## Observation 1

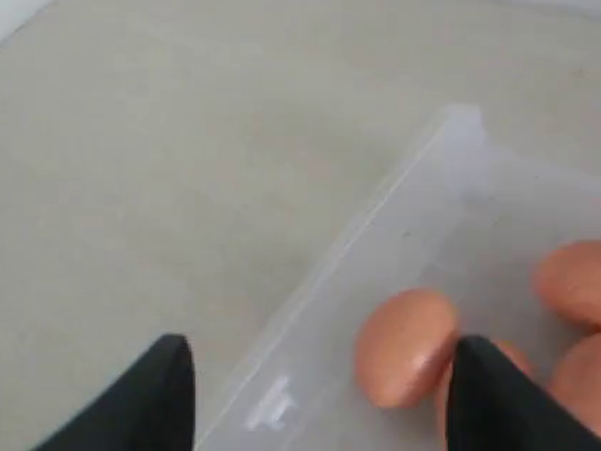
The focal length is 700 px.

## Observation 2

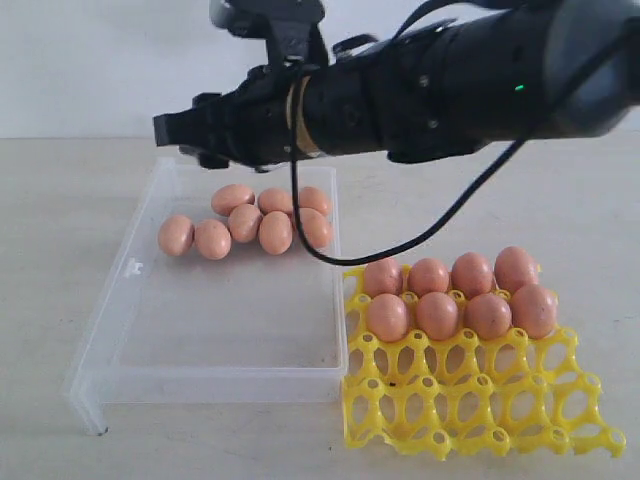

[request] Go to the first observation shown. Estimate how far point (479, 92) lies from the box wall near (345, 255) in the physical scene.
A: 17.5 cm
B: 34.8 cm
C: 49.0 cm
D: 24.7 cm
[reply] A: 17.5 cm
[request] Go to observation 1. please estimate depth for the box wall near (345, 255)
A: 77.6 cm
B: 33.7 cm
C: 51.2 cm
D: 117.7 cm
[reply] B: 33.7 cm
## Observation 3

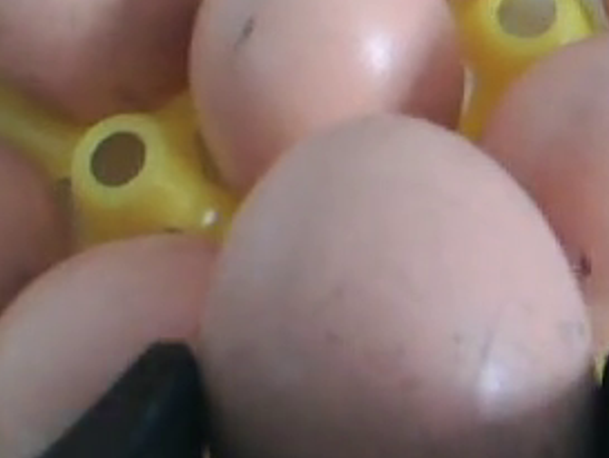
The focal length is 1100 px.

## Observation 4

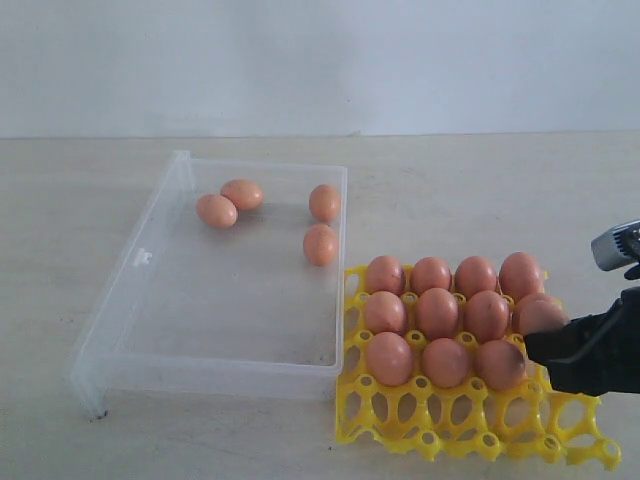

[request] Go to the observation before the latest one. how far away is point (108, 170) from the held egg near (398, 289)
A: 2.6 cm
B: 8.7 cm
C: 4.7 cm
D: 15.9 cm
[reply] B: 8.7 cm
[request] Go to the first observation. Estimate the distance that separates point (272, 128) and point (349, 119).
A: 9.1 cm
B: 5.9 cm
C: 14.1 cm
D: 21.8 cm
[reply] B: 5.9 cm
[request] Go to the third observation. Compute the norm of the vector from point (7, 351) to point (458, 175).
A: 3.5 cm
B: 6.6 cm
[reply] B: 6.6 cm
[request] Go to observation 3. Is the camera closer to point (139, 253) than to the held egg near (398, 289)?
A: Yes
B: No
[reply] B: No
